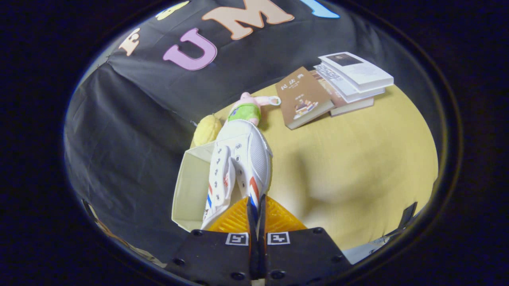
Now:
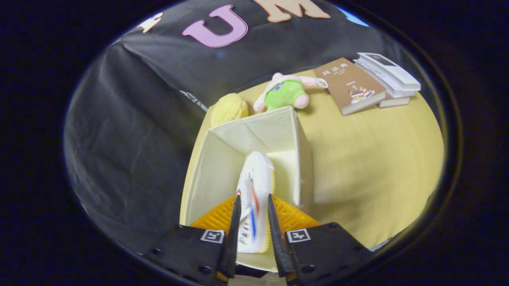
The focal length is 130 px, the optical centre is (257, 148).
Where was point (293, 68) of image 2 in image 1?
[263, 82]
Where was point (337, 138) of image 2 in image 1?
[283, 151]
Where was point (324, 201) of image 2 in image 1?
hidden
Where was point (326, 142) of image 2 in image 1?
[274, 154]
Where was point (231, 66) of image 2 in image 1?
[210, 87]
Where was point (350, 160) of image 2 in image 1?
[292, 169]
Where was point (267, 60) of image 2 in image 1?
[239, 79]
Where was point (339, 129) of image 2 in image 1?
[285, 143]
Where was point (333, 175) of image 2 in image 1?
[276, 182]
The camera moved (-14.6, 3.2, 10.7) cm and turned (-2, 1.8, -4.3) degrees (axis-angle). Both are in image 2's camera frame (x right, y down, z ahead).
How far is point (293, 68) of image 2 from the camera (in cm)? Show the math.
Same point in image 1: (263, 82)
Lens distortion: too large to triangulate
Depth by eye: about 58.6 cm
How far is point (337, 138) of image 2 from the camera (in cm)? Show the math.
Same point in image 1: (283, 151)
Lens distortion: too large to triangulate
Depth by eye: about 30.4 cm
